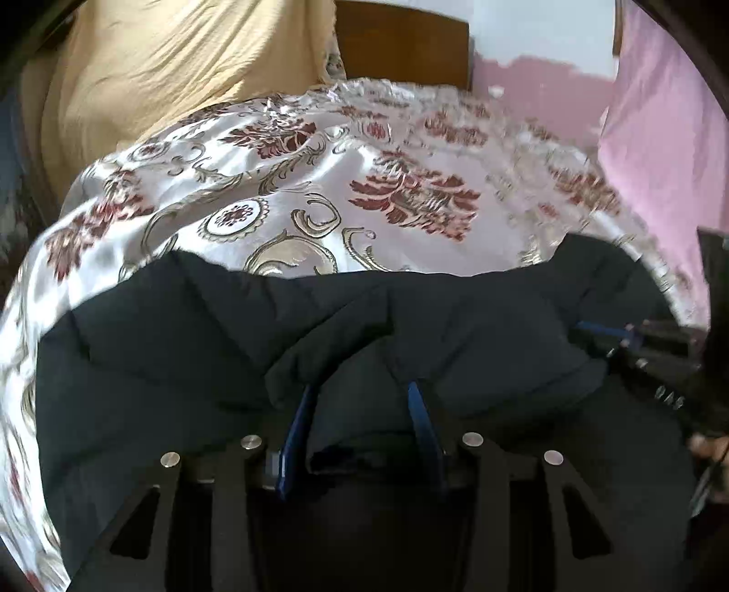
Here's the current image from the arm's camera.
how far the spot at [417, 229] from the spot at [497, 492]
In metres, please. 0.232 m.
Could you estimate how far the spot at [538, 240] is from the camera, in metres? 0.253 m.
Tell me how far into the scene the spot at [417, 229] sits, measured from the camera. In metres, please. 0.247 m.
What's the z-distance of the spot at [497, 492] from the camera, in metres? 0.050 m.
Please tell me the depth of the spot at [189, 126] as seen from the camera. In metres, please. 0.370 m.
